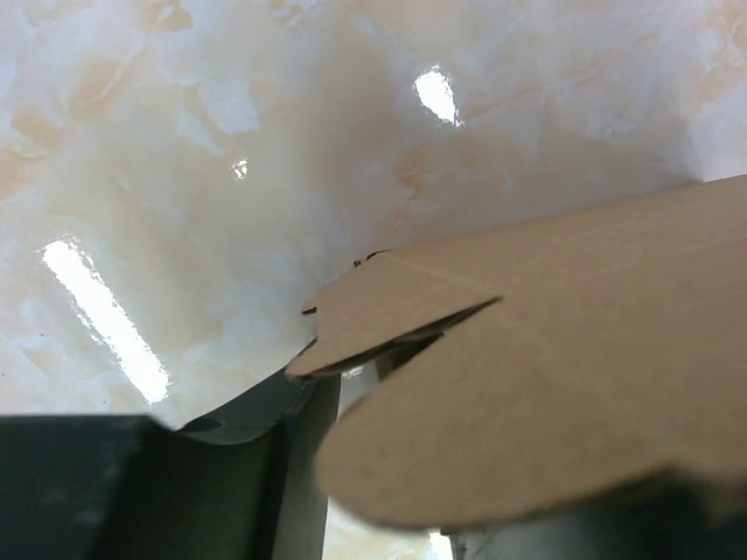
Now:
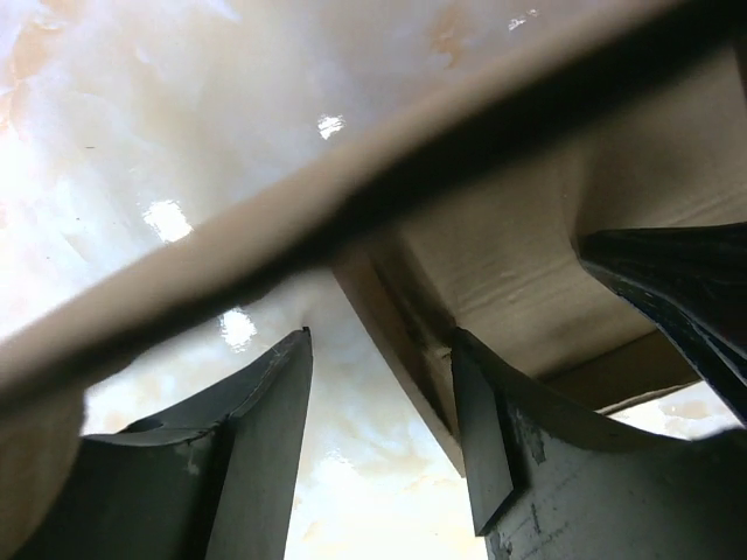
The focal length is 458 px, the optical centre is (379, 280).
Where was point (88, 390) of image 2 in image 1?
hidden
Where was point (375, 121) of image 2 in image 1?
[347, 243]
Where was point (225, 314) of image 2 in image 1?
hidden
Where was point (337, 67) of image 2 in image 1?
[314, 196]
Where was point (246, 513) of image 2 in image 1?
on the gripper
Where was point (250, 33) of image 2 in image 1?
[234, 166]
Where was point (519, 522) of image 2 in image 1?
on the gripper
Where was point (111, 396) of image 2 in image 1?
hidden
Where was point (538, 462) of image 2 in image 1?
on the gripper
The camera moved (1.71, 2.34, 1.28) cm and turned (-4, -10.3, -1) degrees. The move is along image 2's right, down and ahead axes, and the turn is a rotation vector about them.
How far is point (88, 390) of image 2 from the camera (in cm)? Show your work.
Match in image 1: hidden, so can't triangulate
Depth by eye ≈ 16.0 cm
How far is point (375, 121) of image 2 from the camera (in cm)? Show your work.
Match in image 1: (347, 243)
Lens distortion: small
With the camera's turn undone = (347, 243) rotated by (4, 10.3, 1) degrees = (431, 210)
Parallax in y = 210 − 121 = 89 px
Pixels from centre = 210 − 280 = -70 px
Depth = (focal length × move down − pixels from centre × move ahead) ÷ parallax = (458 × 2.34 − (-70) × 1.28) ÷ 89 = (1071.72 − (-89.6)) ÷ 89 = 1161.32 ÷ 89 = 13.0 cm
